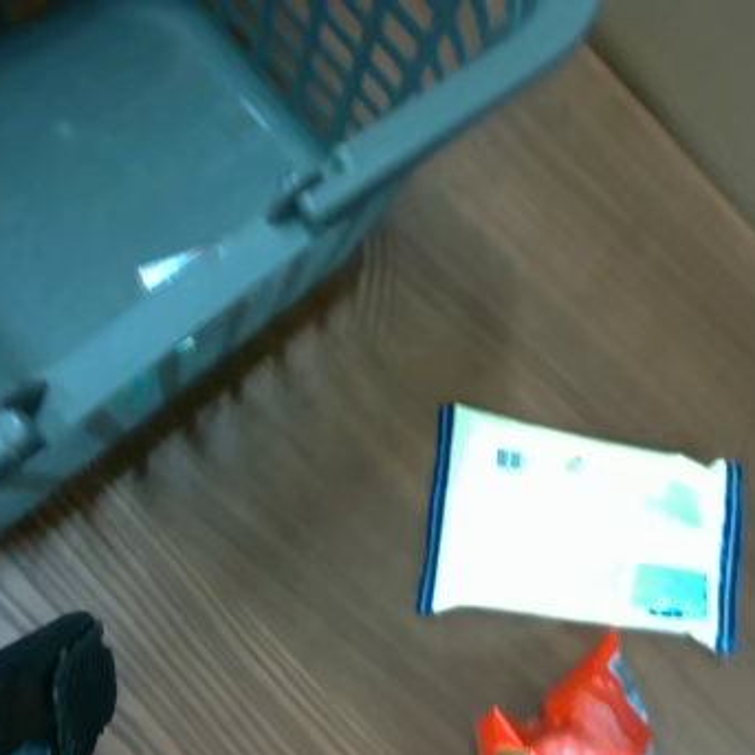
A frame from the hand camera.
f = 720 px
**If the image were flipped top to bottom before planning, on which side, right or left, would the packet at 584,527 appear?
a: left
b: right**
b

**Rotate this image 180 degrees: would the red pack then appear lower than the packet at 584,527?
a: no
b: yes**
a

**Reading the photo as a north-up map, which of the red pack or the packet at 584,527 would you reach first when walking in from its southern edge?
a: the packet
b: the red pack**
b

